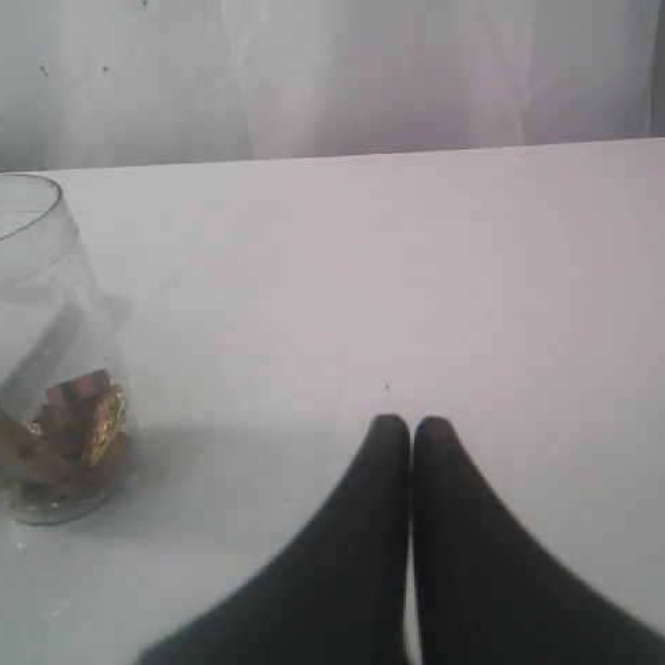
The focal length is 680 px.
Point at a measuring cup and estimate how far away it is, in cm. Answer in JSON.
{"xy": [38, 374], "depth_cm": 25.5}
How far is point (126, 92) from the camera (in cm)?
67.5
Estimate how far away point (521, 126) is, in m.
0.651
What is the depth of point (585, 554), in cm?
24.3
